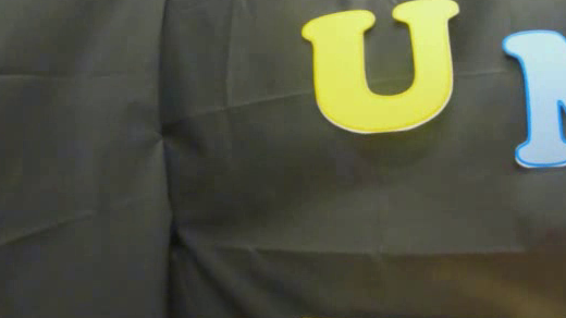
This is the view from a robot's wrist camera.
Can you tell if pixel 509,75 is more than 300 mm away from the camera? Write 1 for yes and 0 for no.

1

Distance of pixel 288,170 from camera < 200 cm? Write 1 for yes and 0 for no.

1

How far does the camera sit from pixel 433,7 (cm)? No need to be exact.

roughly 71 cm

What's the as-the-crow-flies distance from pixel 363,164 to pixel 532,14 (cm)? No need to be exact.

roughly 56 cm

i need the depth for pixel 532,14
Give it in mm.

roughly 573 mm

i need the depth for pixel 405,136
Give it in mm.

roughly 694 mm

